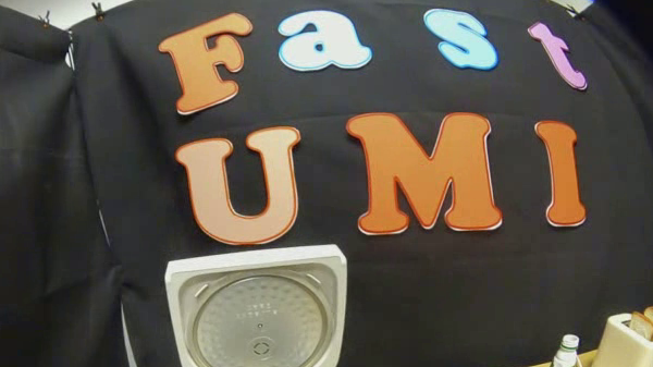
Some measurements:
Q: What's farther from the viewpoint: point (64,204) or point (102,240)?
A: point (102,240)
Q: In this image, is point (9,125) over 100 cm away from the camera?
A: no
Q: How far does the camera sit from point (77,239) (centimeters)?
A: 73.1 cm
